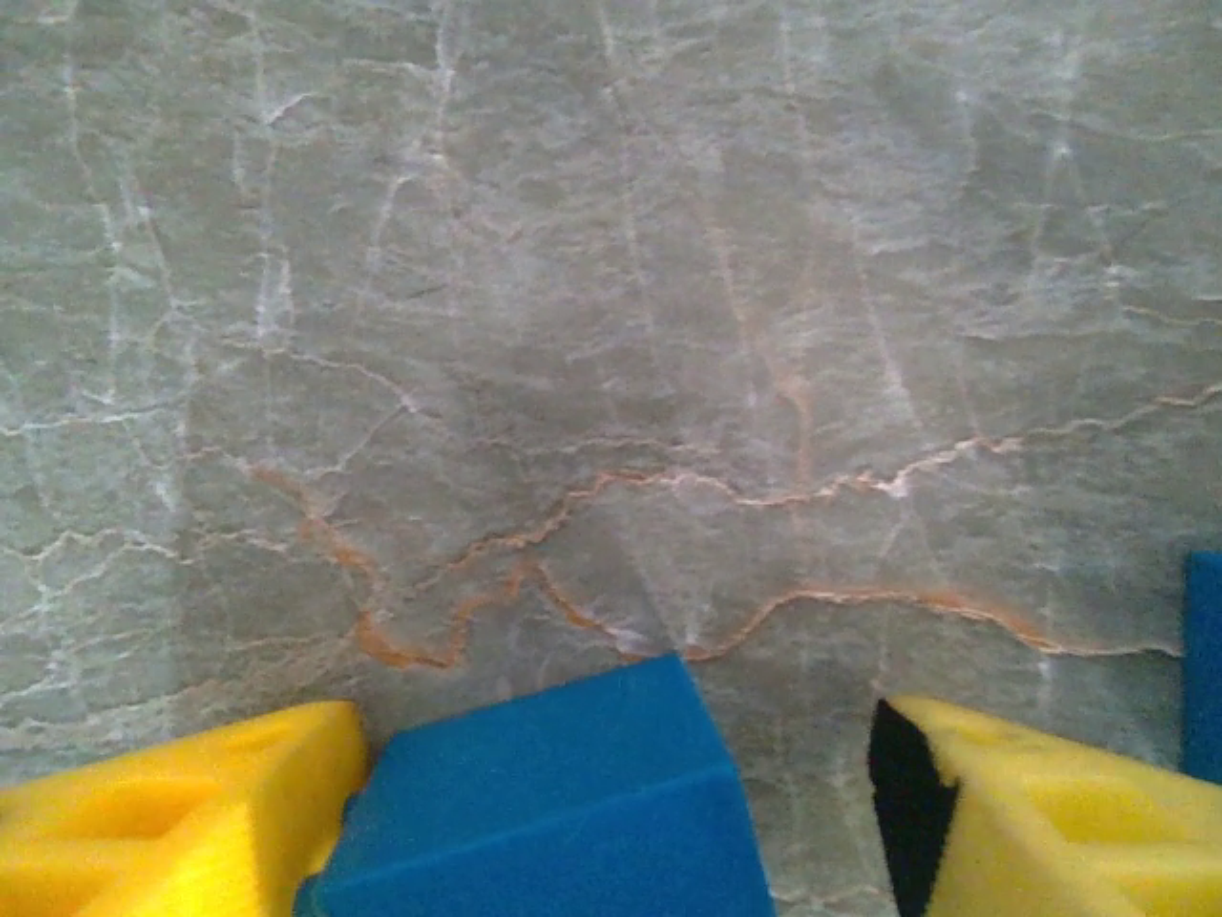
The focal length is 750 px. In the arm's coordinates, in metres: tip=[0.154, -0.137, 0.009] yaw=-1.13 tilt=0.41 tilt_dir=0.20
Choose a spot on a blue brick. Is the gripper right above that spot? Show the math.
Blue brick: pixel (583, 797)
Going straight down, the gripper lands at: (611, 738)
Offset right in the picture ~ -0.005 m
Offset up in the picture ~ 0.007 m (measured parallel to the ground, though from here the point appears below the landing spot)
Picture right, in the arm's axes = (cos(yaw), sin(yaw)) = (cos(-1.13), sin(-1.13)) = (0.427, -0.904)
Picture up, in the arm's axes = (-sin(yaw), cos(yaw)) = (0.904, 0.427)
Move = offset right * picture right + offset up * picture up = -0.005 * (0.427, -0.904) + 0.007 * (0.904, 0.427) = (0.004, 0.008) m
New position = tip + move = (0.154, -0.137) + (0.004, 0.008) = (0.158, -0.129) m
Length of the move = sqrt(0.004**2 + 0.008**2) = 0.009 m
Lined up (within 0.02 m)? 0.009 < 0.02, so yes
